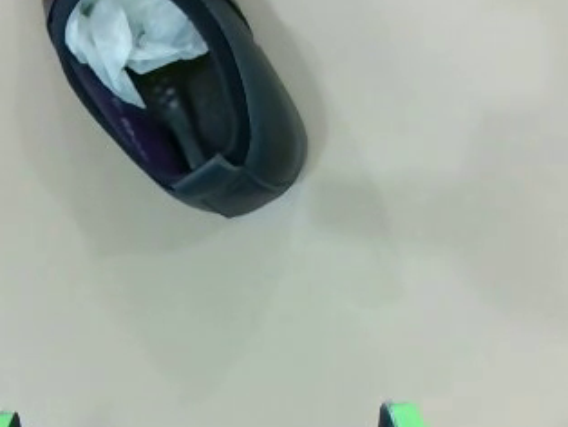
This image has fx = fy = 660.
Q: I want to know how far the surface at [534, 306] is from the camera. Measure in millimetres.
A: Its depth is about 337 millimetres.
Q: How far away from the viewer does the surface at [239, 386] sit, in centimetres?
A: Estimated at 38 centimetres.
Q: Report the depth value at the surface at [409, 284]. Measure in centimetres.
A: Approximately 35 centimetres.
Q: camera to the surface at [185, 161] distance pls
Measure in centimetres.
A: The camera is 33 centimetres from the surface at [185, 161].
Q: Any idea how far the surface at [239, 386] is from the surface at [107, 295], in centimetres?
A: Close to 10 centimetres.
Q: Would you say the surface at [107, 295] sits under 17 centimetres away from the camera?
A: No
